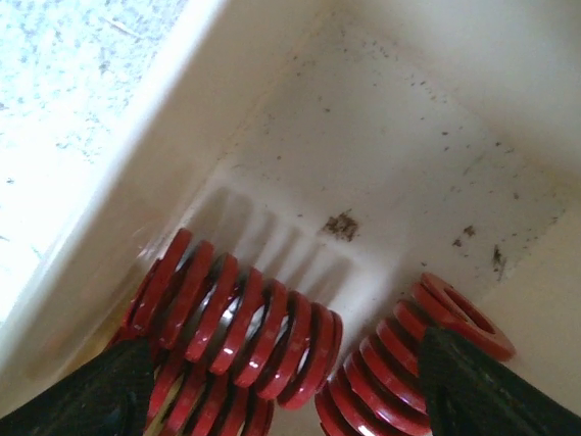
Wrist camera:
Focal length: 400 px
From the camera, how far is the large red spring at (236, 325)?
10 cm
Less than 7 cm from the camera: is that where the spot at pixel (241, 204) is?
No
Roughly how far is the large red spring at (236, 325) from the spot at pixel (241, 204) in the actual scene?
3 cm
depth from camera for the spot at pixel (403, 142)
11 cm
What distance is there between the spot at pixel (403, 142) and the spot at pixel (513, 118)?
3 cm
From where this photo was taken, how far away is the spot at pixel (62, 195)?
11 cm
